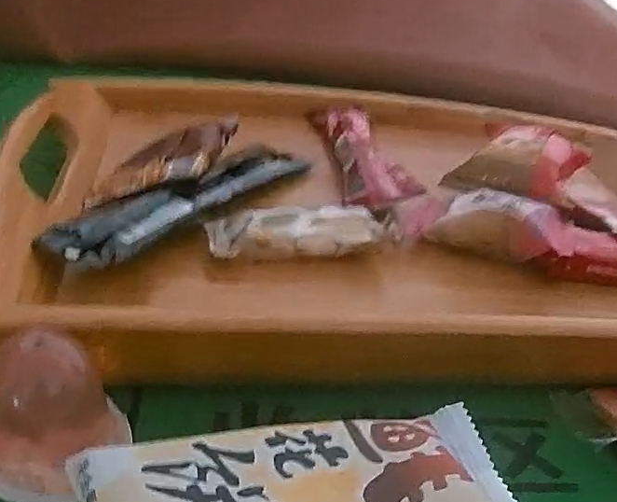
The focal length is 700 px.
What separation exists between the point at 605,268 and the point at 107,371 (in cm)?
20.7

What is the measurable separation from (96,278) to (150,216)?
31 mm

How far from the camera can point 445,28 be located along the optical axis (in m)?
0.573

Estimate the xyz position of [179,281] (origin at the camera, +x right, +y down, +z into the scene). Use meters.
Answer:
(-0.046, 0.010, 0.248)

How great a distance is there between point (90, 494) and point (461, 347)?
0.122 m

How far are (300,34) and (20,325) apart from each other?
1.344ft

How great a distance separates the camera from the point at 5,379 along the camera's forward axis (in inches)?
6.40

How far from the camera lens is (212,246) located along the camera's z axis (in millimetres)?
252

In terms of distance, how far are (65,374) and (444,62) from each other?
445 mm

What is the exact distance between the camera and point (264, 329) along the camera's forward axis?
0.199 meters

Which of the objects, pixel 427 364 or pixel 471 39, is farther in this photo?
pixel 471 39

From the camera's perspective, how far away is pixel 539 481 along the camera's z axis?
0.634 feet

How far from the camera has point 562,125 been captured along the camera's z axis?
450 mm

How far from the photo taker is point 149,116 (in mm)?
401

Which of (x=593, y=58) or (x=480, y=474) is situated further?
(x=593, y=58)

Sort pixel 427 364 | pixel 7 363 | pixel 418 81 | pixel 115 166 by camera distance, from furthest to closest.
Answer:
1. pixel 418 81
2. pixel 115 166
3. pixel 427 364
4. pixel 7 363

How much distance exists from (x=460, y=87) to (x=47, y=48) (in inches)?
13.01

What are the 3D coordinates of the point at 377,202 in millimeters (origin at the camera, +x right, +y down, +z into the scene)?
(29, -21, 297)

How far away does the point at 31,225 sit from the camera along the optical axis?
242 millimetres

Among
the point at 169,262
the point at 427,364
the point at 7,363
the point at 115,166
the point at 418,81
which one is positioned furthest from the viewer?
the point at 418,81

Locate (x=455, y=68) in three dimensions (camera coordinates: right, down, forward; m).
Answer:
(0.115, -0.148, 0.537)

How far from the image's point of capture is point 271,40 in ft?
1.745

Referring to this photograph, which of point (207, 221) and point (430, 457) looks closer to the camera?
point (430, 457)
